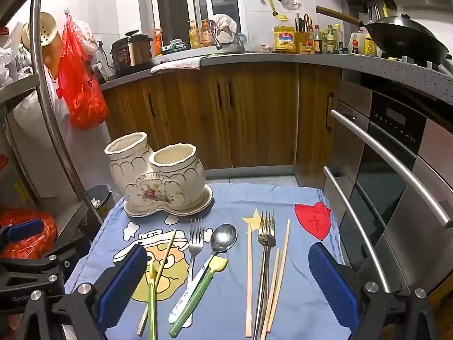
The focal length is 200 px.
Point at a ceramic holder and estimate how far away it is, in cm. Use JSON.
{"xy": [159, 179], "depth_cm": 31.9}
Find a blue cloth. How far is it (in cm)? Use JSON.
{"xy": [293, 335], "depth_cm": 18.1}
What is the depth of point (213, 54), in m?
1.24
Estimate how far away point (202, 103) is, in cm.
105.2
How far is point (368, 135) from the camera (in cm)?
35.7
